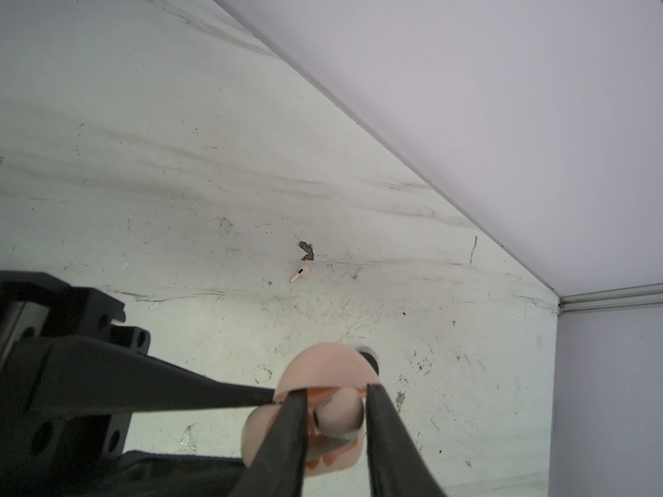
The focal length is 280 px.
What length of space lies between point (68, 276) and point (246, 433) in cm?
32.8

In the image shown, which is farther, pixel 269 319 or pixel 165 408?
pixel 269 319

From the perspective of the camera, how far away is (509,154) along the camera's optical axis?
488 mm

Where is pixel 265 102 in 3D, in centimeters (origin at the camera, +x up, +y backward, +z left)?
(23.2, -46.9, 11.2)

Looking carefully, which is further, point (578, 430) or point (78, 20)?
point (578, 430)

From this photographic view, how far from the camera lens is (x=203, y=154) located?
1.320ft

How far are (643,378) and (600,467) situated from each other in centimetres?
17.3

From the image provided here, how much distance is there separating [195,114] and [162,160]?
0.088m

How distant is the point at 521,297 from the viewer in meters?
0.611

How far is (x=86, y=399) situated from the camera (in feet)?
0.284

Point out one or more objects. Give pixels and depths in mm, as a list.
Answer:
- open pink case (324, 366): 99 mm

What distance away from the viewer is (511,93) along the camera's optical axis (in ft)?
1.363

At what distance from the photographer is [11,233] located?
296 millimetres

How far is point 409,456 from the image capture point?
0.213ft

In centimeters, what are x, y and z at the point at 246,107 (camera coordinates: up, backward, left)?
(21.5, -45.2, 13.8)

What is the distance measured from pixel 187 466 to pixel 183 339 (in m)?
0.247

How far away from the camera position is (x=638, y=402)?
50.9cm

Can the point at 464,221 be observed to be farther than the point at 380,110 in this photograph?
Yes
